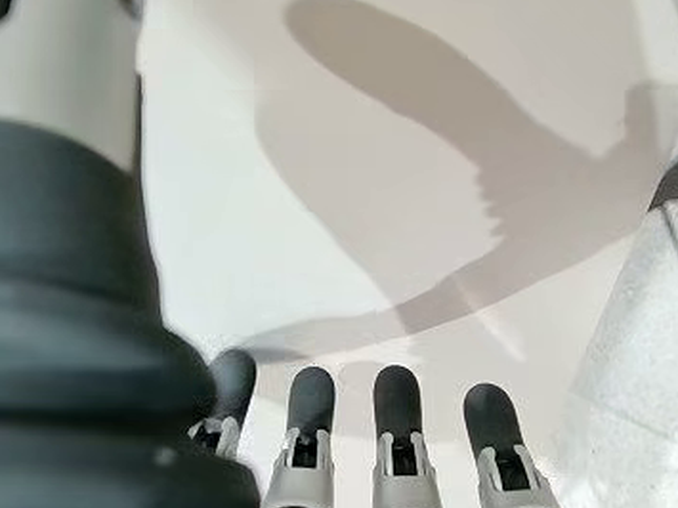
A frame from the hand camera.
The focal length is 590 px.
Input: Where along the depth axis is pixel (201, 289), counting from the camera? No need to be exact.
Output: 16 centimeters, roughly.
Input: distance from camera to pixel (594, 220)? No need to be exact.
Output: It's 41 centimeters away.
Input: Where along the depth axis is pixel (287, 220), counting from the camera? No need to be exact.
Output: 18 centimeters.
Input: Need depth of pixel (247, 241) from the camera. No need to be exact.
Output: Roughly 17 centimeters.
